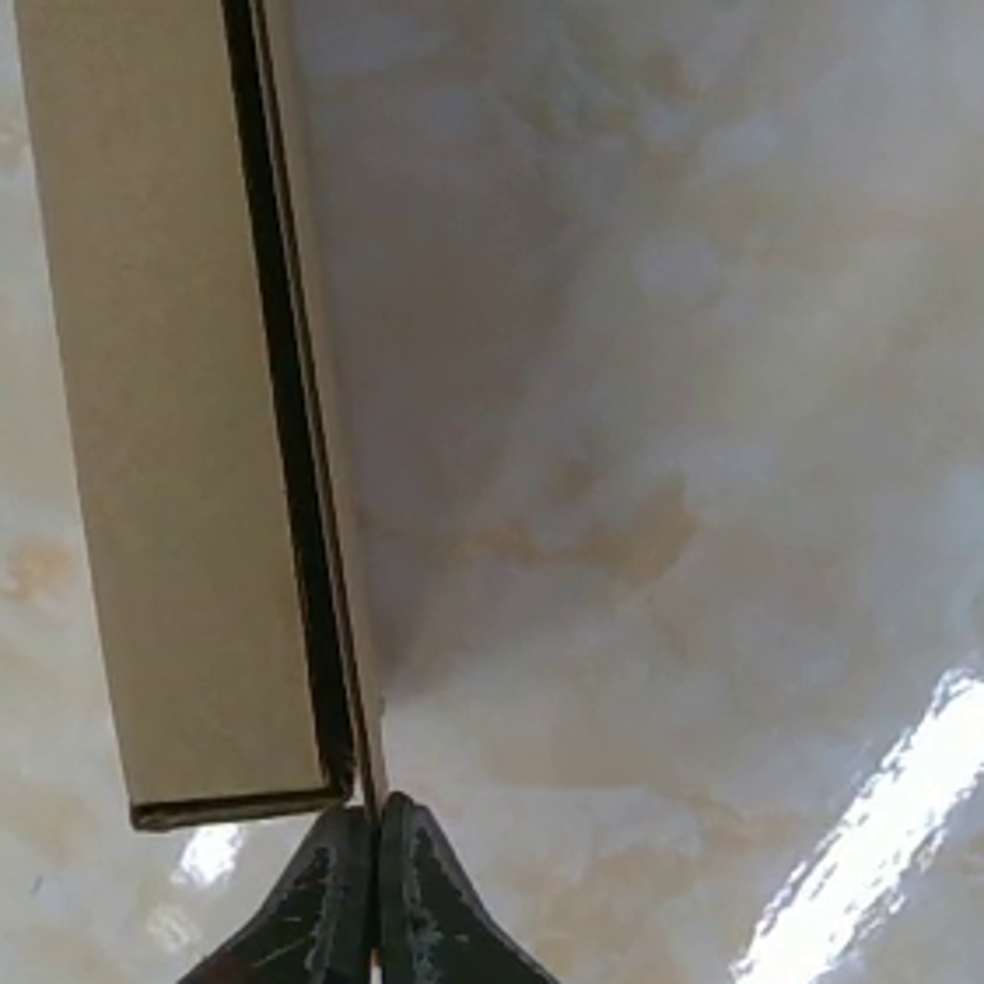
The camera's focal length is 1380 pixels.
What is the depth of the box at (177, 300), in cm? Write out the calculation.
Real size ≈ 3.0 cm
Opposite edges: (57, 316), (317, 283)
Apparent size = √((317 − 57)² + (316 − 283)²) = 262 px
Depth = focal length × real size ÷ apparent size = 1380 × 3.0 ÷ 262 = 15.8 cm
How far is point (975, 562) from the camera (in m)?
0.224
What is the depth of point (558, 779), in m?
0.244
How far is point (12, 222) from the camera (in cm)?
24.9
